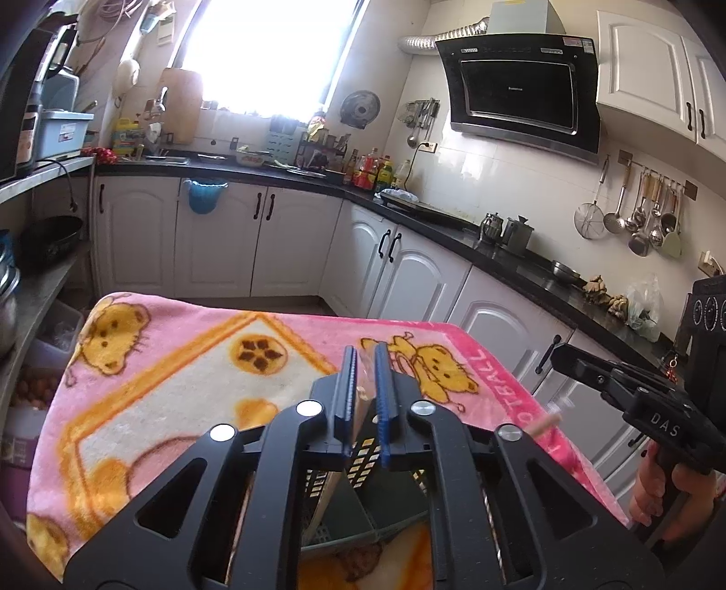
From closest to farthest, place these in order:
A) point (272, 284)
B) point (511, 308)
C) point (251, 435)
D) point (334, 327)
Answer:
point (251, 435) → point (334, 327) → point (511, 308) → point (272, 284)

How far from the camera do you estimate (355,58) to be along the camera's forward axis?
1489 mm

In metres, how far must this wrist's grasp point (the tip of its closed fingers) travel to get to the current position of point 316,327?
0.39

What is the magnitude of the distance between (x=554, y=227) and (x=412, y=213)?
2.245ft

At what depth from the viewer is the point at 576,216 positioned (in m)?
0.95

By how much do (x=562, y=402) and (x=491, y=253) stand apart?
548 millimetres

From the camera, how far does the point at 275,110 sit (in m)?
1.49

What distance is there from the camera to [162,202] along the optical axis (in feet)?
3.01

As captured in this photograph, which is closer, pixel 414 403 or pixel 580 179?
pixel 414 403

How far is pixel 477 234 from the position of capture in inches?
50.66

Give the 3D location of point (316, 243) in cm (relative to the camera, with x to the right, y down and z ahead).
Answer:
(-24.6, -24.1, 146.2)

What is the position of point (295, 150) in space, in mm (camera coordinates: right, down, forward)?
(-437, -908, 1637)

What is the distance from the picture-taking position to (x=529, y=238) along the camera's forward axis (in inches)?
43.20

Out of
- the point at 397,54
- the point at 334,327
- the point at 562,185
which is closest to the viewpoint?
the point at 334,327

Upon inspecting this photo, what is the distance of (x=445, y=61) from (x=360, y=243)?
1.17 meters

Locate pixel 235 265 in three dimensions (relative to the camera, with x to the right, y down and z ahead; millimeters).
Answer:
(-622, -116, 1270)

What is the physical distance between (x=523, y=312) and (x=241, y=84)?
6.290 ft

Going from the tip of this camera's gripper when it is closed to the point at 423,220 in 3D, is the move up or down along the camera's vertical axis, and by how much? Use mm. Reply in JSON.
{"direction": "up", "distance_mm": 306}

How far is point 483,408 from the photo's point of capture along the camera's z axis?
1.377 feet

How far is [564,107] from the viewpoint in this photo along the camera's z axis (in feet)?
2.53

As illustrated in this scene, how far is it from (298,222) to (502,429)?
1.38 metres

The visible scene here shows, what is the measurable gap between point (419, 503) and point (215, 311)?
1.452 feet

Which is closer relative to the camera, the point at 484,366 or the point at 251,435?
the point at 251,435

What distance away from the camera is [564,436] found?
1.186 feet

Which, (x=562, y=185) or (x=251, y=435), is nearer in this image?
(x=251, y=435)

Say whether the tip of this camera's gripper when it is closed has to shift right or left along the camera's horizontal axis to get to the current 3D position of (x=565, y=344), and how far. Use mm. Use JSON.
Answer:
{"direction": "right", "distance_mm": 131}

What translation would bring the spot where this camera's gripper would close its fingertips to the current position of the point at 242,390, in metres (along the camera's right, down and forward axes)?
(-0.156, 0.096, 0.193)
